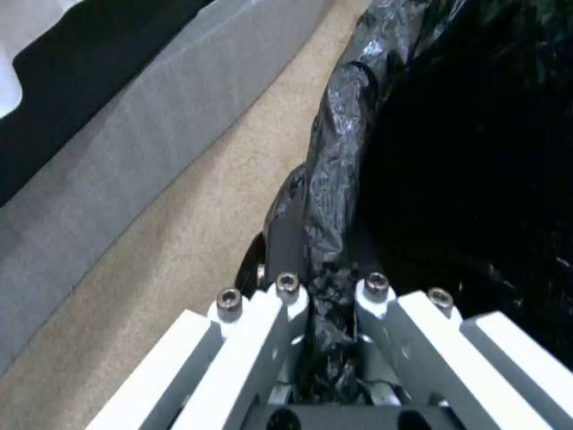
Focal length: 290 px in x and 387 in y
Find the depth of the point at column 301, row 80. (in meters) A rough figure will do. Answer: 0.71 m
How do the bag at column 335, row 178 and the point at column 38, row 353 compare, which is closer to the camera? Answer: The bag at column 335, row 178
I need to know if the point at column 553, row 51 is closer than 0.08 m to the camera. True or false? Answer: False
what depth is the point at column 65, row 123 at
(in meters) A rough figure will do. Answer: 0.32 m
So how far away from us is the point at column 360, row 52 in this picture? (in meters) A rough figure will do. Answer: 0.13 m
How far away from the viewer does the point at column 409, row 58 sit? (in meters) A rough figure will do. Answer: 0.13 m
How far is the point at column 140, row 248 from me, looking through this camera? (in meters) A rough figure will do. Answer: 0.49 m
